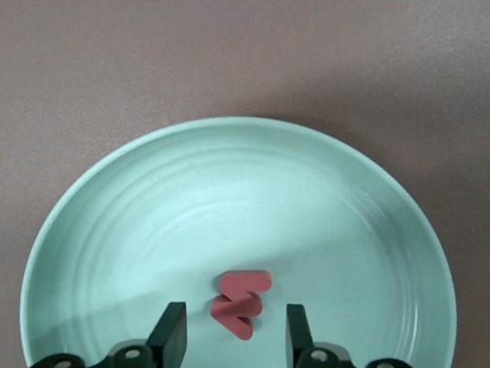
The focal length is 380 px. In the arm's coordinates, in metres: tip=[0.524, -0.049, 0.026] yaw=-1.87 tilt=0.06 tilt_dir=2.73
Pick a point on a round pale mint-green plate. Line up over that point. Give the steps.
Round pale mint-green plate: at (121, 238)
Spot straight below the gripper: (238, 312)
Error right in the image ~ -0.058 m
Error up in the image ~ 0.038 m
Image right, in the arm's axes = (cos(yaw), sin(yaw)) = (cos(-1.87), sin(-1.87)) = (-0.295, -0.956)
Image up, in the arm's axes = (-sin(yaw), cos(yaw)) = (0.956, -0.295)
Move = error right * image right + error up * image up = -0.058 * (-0.295, -0.956) + 0.038 * (0.956, -0.295) = (0.053, 0.044) m
New position = tip + move = (0.524, -0.049) + (0.053, 0.044) = (0.577, -0.005) m
Distance to move = sqrt(0.053**2 + 0.044**2) = 0.069 m
Already lined up (within 0.02 m)? 0.069 >= 0.02, so no
